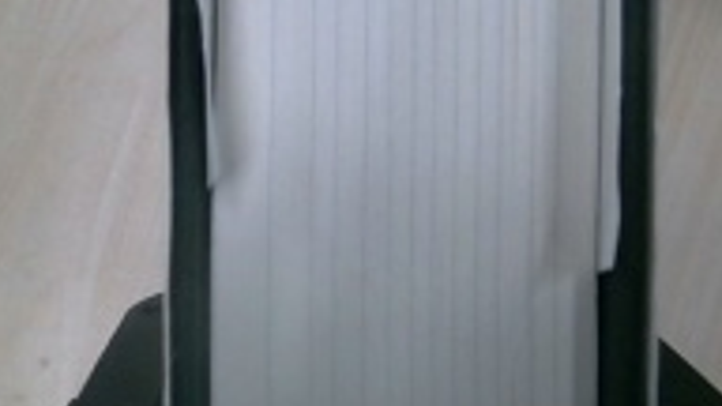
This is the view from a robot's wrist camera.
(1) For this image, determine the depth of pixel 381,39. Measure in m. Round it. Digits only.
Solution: 0.08
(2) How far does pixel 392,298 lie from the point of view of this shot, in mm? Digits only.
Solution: 73
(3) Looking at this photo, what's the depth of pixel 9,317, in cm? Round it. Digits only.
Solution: 27
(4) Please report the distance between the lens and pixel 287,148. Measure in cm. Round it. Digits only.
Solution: 7
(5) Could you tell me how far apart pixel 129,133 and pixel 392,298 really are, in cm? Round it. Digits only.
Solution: 22
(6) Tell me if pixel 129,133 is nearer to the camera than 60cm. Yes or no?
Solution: Yes
